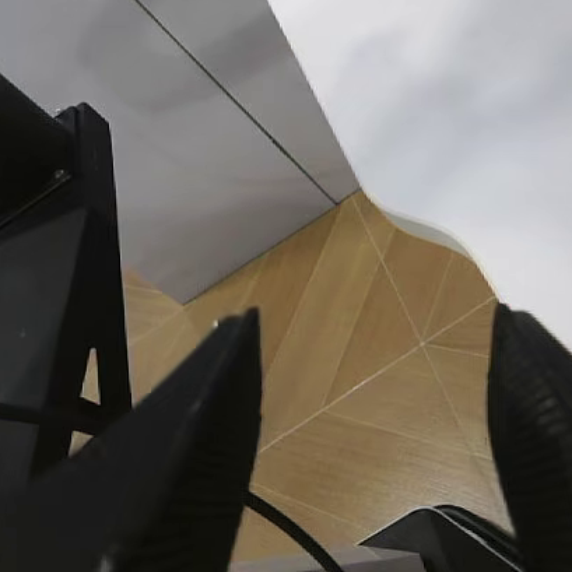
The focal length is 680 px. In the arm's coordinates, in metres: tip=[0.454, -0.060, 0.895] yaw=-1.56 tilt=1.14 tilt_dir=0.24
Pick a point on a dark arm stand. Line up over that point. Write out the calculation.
Dark arm stand: pixel (11, 263)
Spot straight below the gripper: (535, 502)
Error right in the picture: about -0.297 m
Error up in the picture: about 0.182 m
Picture right, in the arm's axes = (cos(yaw), sin(yaw)) = (cos(-1.56), sin(-1.56)) = (0.011, -1.000)
Picture up, in the arm's axes = (-sin(yaw), cos(yaw)) = (1.000, 0.011)
Move = error right * picture right + error up * picture up = -0.297 * (0.011, -1.000) + 0.182 * (1.000, 0.011) = (0.179, 0.299) m
Goal = tip + move = (0.454, -0.060) + (0.179, 0.299) = (0.633, 0.239) m
Length of the move = sqrt(0.179^2 + 0.299^2) = 0.348 m
Already lined up (within 0.02 m)? 0.348 >= 0.02, so no
